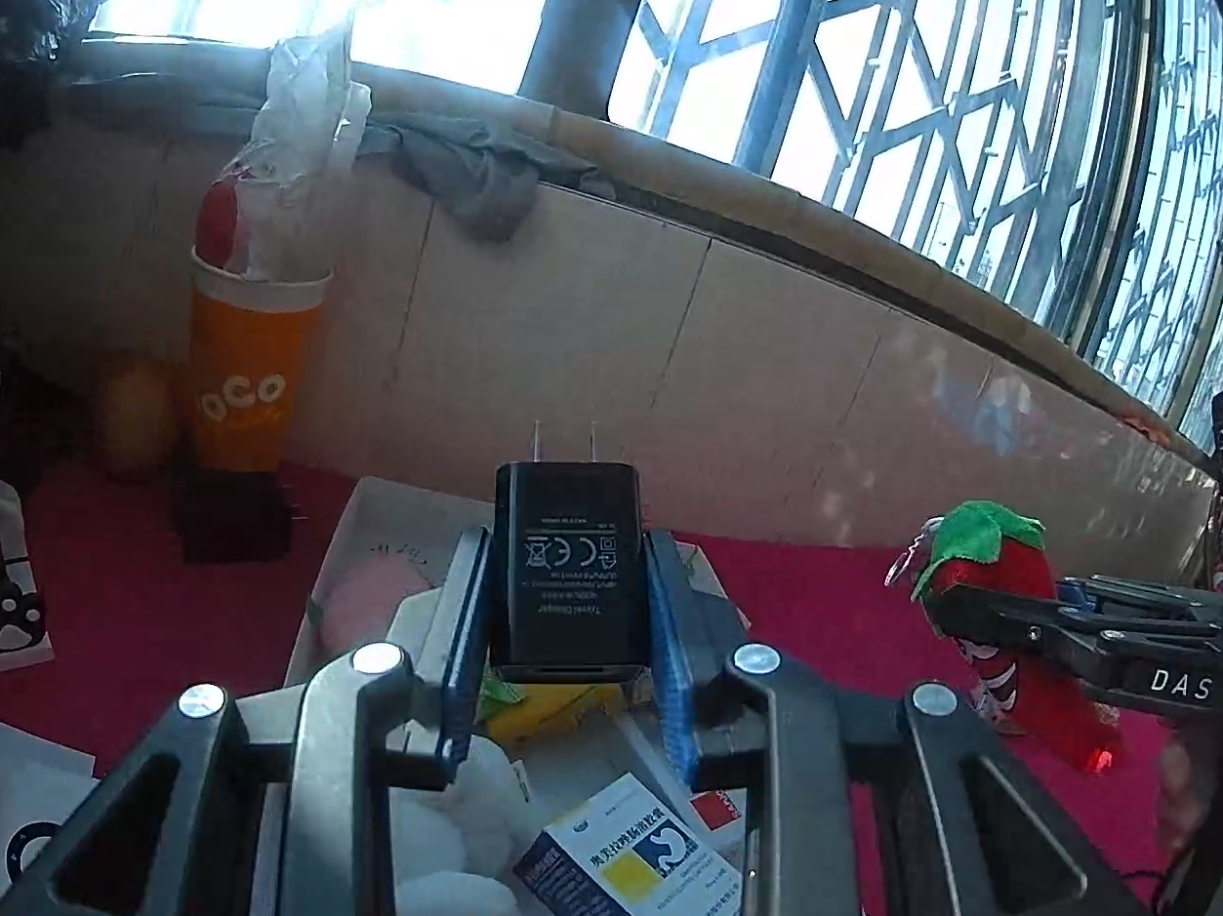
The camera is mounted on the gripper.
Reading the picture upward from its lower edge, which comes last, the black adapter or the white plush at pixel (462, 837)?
the black adapter
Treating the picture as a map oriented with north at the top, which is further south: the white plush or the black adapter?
the white plush
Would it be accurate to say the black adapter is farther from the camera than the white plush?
no
